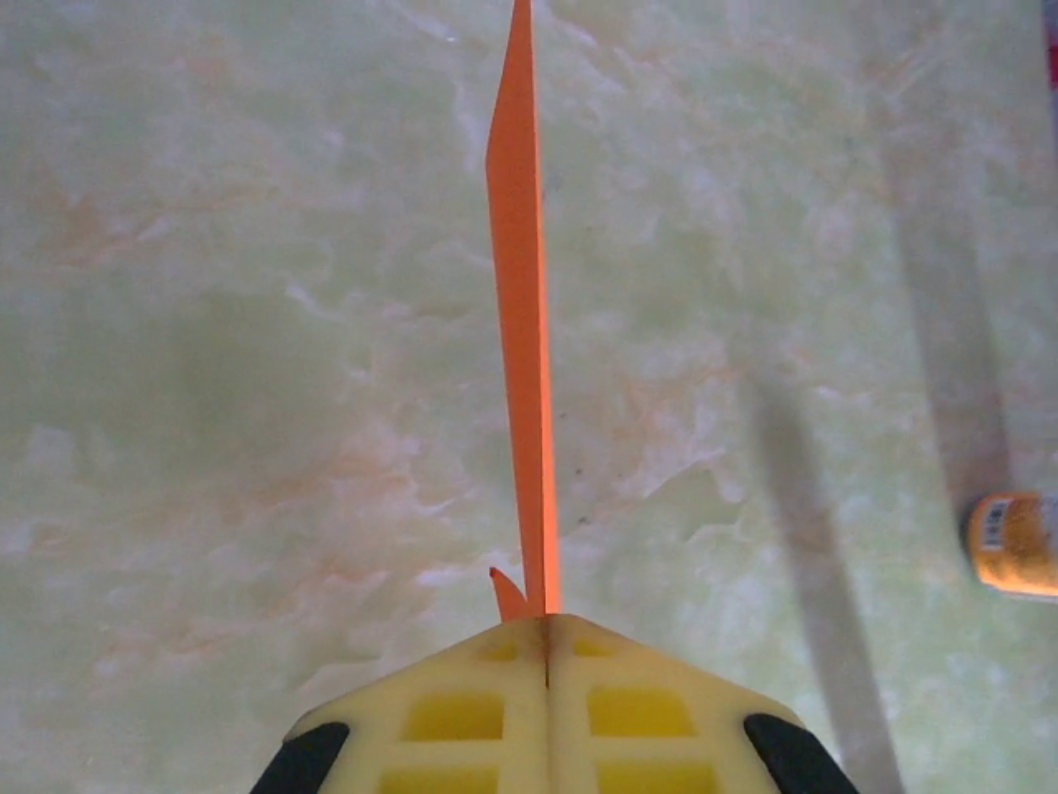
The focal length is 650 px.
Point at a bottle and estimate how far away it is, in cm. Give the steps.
Location: (1012, 530)
Edge pixels: (1011, 492), (1011, 594)
Span in the image = 594 − 492 = 102 px
True span ≈ 5.0 cm
Depth = focal length × true span ÷ span in the image = 650 × 5.0 ÷ 102 = 31.9 cm
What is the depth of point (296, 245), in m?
0.23
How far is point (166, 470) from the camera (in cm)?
20.2
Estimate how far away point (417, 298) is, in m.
0.24
